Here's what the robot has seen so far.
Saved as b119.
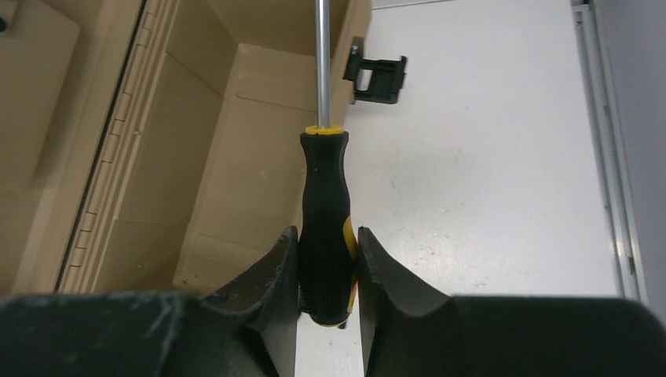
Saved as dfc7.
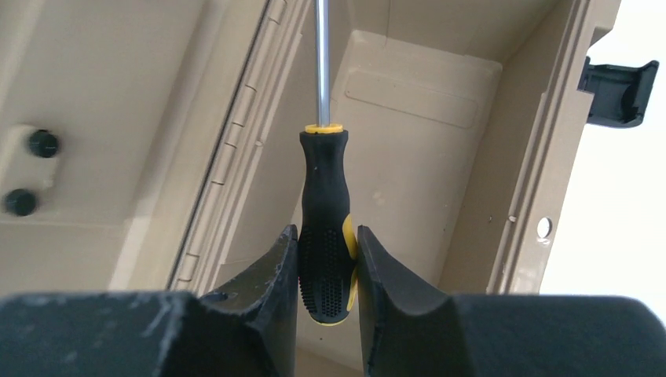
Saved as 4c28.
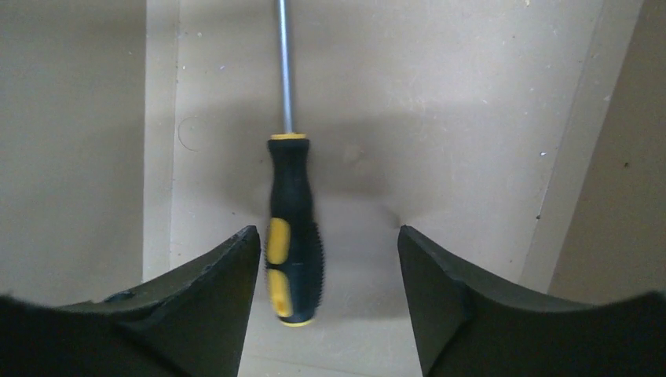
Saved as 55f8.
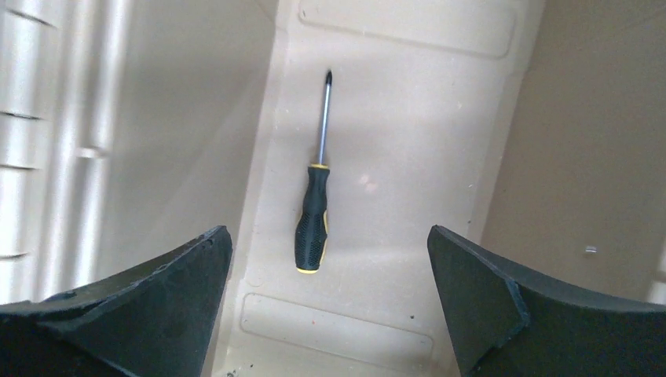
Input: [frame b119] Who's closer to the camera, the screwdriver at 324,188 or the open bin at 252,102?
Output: the screwdriver
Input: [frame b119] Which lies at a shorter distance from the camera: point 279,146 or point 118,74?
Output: point 118,74
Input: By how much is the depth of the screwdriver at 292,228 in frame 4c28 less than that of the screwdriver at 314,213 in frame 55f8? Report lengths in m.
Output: 0.114 m
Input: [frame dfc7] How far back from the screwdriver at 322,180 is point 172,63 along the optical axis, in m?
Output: roughly 0.086 m
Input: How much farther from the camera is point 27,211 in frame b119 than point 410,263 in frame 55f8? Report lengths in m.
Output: 0.065 m
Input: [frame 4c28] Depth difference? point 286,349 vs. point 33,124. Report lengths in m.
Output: roughly 0.084 m
